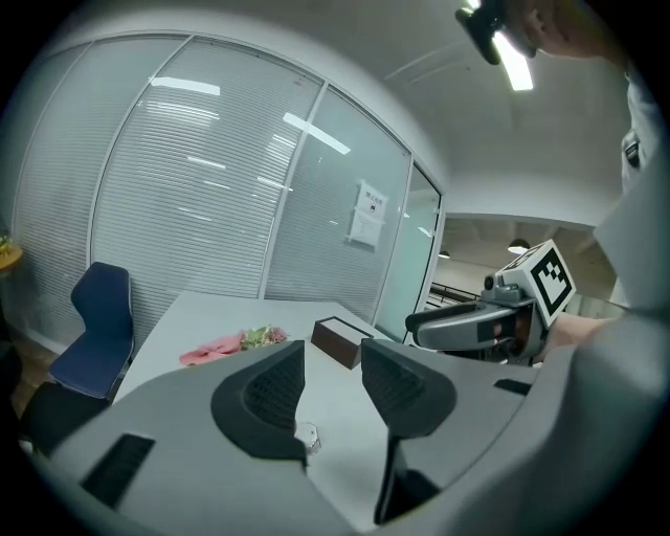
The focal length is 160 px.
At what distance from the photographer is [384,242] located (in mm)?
1396

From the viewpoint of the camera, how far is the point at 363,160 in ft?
3.648

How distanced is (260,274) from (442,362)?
0.957m

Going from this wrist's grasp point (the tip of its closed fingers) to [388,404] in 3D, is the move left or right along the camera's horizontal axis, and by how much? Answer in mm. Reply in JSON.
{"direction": "right", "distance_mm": 20}

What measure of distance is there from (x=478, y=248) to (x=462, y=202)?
265.2 cm

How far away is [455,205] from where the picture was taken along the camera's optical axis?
1.907m

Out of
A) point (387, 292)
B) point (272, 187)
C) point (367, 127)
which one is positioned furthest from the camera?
point (387, 292)

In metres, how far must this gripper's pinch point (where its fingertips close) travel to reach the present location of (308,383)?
0.401

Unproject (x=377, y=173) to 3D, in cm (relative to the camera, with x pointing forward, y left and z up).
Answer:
(120.8, -36.7, 80.0)

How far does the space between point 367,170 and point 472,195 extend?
5.898 ft

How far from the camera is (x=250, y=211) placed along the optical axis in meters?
0.787

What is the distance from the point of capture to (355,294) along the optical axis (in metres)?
1.318

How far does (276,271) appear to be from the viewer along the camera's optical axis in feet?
3.067

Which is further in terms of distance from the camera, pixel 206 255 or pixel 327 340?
pixel 206 255

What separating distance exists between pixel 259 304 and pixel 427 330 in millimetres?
865

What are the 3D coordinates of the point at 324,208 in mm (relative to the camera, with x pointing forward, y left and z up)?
(1022, 69, 391)

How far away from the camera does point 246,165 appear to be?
2.355 feet

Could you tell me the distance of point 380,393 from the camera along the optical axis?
0.232ft

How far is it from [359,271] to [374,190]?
69.4 cm

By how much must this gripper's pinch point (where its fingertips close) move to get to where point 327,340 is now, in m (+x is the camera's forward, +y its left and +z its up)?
(0.446, 0.034, -0.222)

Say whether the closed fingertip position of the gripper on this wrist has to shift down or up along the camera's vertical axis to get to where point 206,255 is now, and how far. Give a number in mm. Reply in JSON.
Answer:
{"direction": "up", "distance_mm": 112}

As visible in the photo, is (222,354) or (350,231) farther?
(350,231)

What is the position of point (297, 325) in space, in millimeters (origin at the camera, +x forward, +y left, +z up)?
(714, 172, -276)

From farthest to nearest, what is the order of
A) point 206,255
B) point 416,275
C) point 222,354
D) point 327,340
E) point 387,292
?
1. point 416,275
2. point 387,292
3. point 206,255
4. point 327,340
5. point 222,354

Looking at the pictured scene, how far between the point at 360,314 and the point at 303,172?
123.2 centimetres

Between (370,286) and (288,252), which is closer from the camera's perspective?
(288,252)

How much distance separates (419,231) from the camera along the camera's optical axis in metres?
1.786
